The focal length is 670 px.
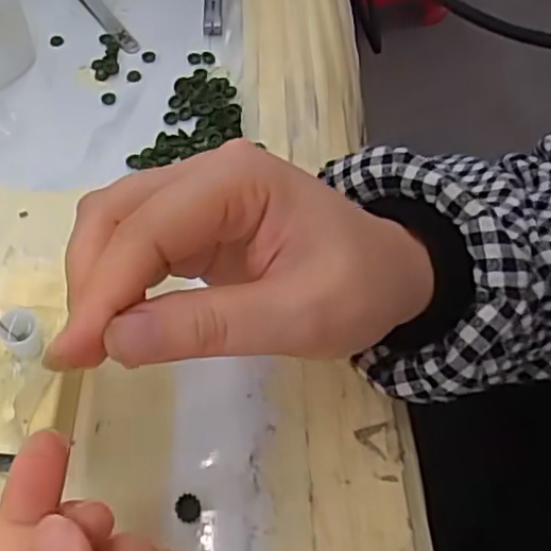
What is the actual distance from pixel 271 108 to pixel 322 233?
0.167 m

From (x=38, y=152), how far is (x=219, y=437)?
0.563 ft

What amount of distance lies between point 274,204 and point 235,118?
0.524 ft

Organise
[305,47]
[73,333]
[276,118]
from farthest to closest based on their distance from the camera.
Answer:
[305,47] > [276,118] > [73,333]

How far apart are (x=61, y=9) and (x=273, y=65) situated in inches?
5.54

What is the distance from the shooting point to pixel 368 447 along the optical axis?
0.877 feet

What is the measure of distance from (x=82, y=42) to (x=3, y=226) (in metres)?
0.141

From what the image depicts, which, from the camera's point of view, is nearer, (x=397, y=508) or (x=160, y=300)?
(x=160, y=300)

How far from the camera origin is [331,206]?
219 mm

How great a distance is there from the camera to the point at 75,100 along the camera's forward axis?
0.359 metres

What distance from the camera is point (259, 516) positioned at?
0.826 ft

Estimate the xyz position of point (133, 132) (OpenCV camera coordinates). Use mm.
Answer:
(-76, -76, 344)

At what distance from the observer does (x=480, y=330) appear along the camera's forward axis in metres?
0.252

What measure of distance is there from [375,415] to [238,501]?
62 millimetres

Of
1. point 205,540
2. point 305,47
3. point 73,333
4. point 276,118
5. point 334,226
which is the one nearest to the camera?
point 73,333

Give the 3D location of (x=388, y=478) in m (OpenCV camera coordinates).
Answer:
(0.038, 0.072, 0.262)

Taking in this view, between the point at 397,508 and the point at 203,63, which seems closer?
the point at 397,508

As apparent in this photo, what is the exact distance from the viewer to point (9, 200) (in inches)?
12.33

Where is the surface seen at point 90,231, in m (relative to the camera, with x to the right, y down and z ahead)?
(-0.056, -0.013, 0.197)

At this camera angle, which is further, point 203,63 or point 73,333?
point 203,63

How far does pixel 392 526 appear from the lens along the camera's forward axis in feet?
0.834

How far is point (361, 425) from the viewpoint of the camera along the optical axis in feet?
0.890

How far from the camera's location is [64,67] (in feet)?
1.236
